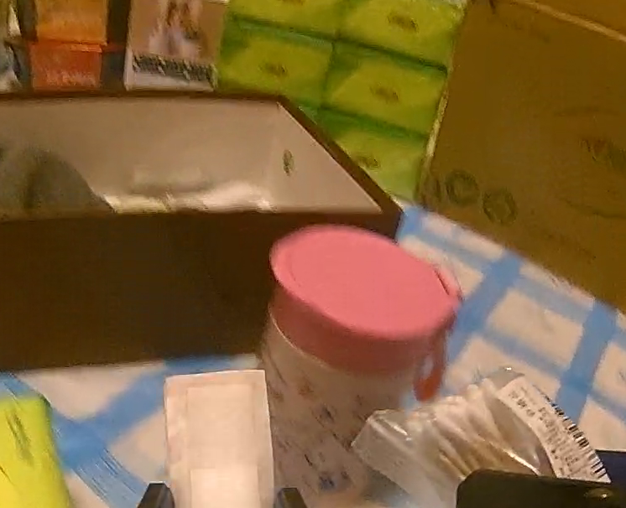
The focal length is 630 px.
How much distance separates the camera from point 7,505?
0.205 m

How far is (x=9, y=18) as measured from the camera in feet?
2.638

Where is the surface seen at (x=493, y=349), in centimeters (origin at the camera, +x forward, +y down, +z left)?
(52.1, 7.8, -15.7)

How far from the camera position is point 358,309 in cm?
28.5

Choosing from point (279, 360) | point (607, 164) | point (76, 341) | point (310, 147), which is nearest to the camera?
point (279, 360)

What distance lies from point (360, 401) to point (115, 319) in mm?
170

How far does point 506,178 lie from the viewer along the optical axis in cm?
66.8

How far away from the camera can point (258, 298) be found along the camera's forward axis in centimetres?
41.2

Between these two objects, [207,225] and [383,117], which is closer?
[207,225]

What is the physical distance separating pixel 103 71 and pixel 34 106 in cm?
34.2

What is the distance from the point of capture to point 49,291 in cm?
34.8

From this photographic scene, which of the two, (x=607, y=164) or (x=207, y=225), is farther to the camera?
(x=607, y=164)

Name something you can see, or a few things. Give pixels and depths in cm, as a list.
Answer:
- brown open box (76, 287): 35.5 cm
- pink-lidded canister (357, 338): 27.8 cm

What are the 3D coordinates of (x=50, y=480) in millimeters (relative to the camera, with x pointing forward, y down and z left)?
(225, 91, 105)

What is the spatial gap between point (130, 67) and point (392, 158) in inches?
14.09

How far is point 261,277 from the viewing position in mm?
404

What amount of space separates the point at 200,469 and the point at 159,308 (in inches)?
9.83

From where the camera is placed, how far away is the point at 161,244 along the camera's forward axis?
14.17 inches
